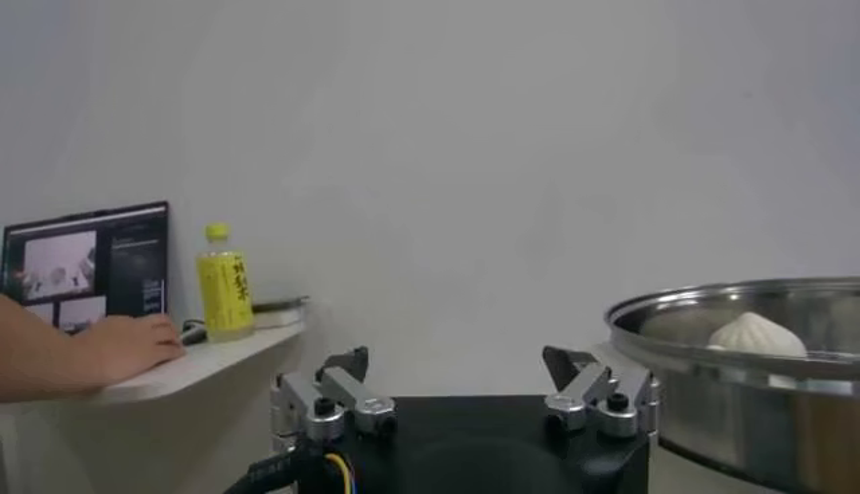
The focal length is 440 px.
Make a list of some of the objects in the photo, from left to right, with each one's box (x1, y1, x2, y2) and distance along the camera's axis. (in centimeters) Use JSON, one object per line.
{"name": "black computer monitor", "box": [0, 203, 168, 334], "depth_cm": 82.4}
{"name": "yellow bottle", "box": [198, 223, 254, 342], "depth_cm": 63.2}
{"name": "stainless steel pot", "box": [606, 278, 860, 493], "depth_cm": 22.8}

